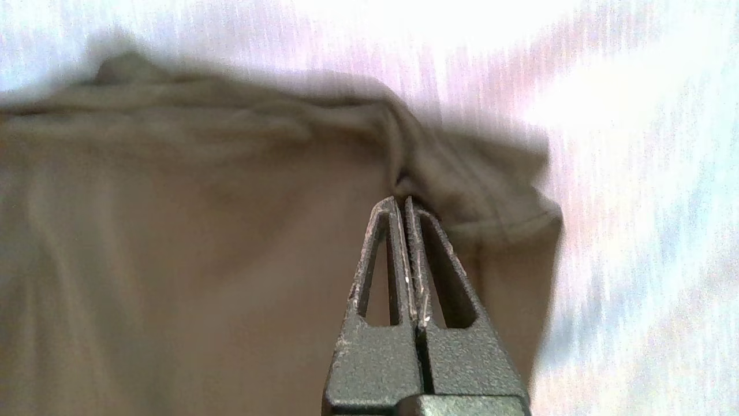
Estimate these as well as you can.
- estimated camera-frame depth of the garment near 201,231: 16.1 cm
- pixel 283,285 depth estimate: 15.3 cm
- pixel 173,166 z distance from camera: 15.9 cm
